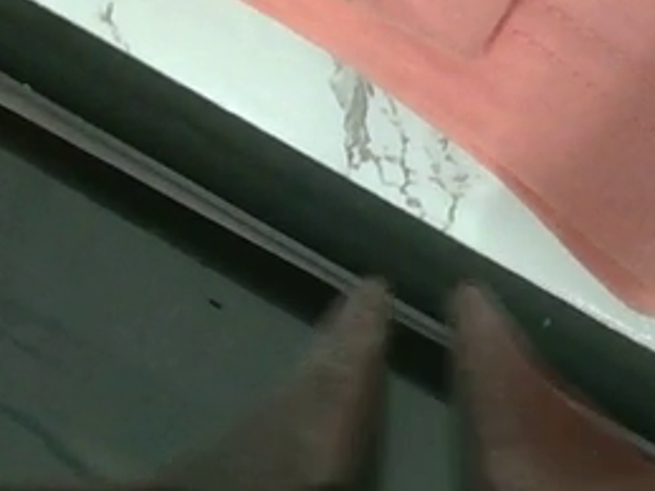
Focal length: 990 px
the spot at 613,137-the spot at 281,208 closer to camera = spot at 613,137
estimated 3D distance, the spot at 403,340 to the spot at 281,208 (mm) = 37
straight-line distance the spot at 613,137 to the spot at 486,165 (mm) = 22
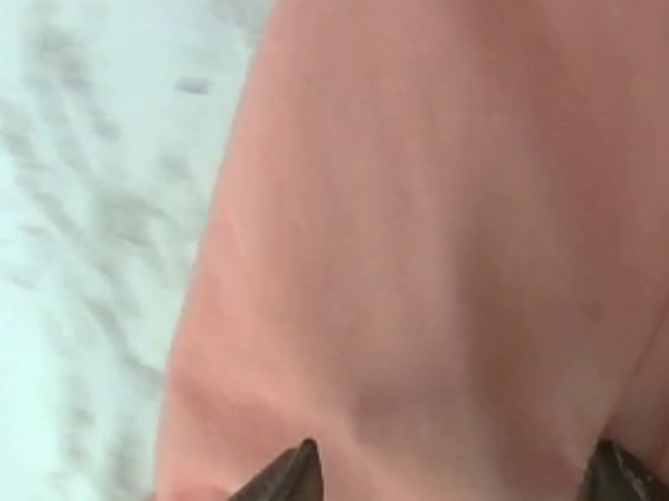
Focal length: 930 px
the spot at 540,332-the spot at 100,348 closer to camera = spot at 540,332
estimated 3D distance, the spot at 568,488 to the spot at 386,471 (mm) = 33
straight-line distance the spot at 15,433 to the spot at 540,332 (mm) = 152
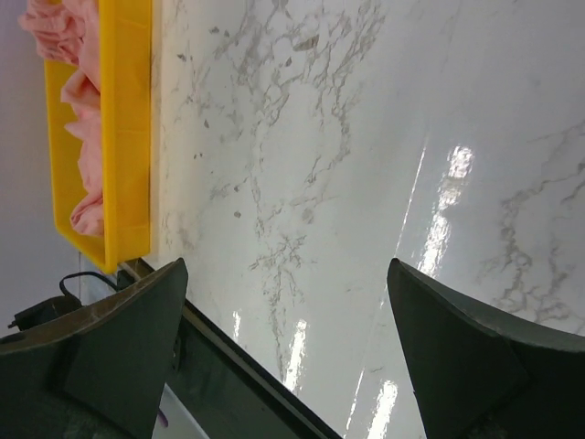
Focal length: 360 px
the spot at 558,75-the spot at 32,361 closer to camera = spot at 32,361
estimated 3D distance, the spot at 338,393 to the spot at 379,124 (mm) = 214
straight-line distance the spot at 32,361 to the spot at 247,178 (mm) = 287
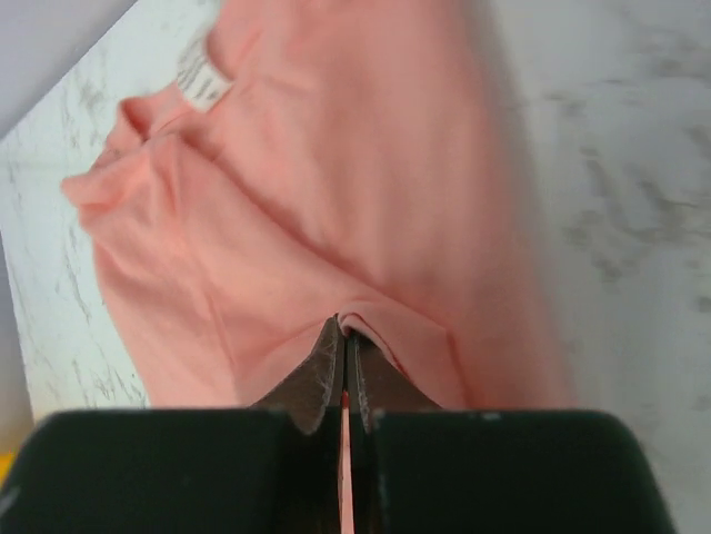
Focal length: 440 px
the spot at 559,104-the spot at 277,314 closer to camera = spot at 559,104
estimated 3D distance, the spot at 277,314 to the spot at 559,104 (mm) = 124
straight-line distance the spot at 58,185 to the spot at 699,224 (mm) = 424
